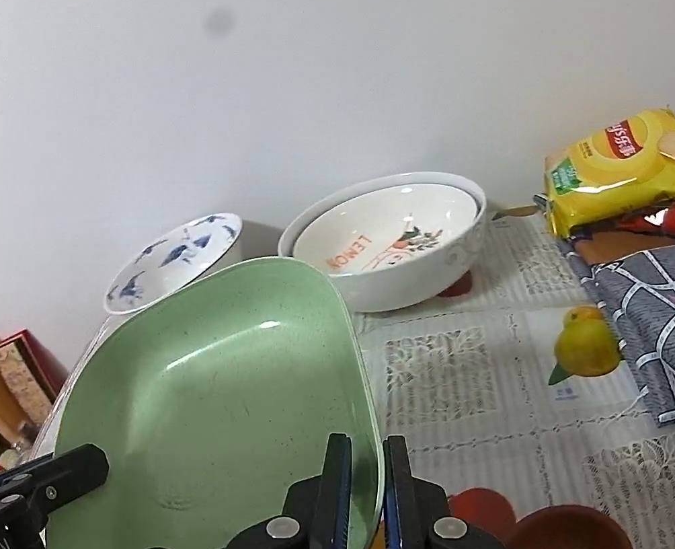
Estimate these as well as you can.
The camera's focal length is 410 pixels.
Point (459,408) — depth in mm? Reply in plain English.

The distance between the lens and point (459,408) is 257 millimeters.

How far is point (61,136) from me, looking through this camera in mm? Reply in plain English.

Measured from the camera, point (61,136) is 467 millimeters away.

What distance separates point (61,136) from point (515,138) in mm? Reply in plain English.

The distance of point (61,136) from point (515,138) is about 584 millimeters.

